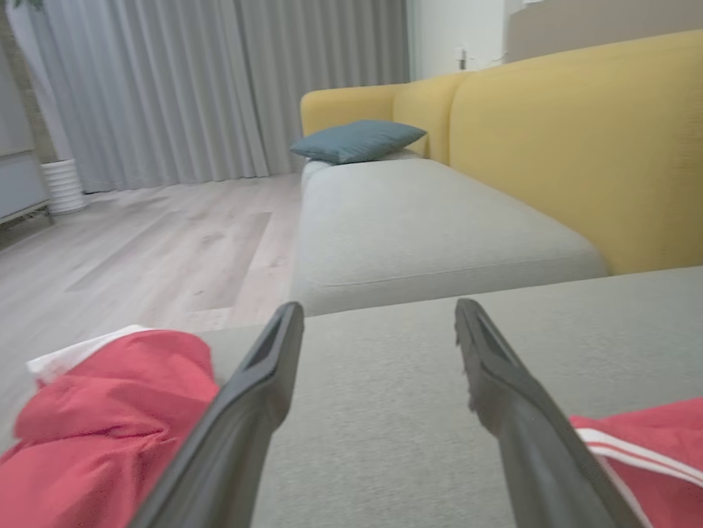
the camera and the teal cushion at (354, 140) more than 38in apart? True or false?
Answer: True.
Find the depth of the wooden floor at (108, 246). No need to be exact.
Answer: Approx. 209cm.
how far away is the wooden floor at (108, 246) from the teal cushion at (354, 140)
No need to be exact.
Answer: Approx. 141cm.
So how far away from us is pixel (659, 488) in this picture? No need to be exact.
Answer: Approx. 17cm.
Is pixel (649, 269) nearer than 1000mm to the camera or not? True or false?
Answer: True.
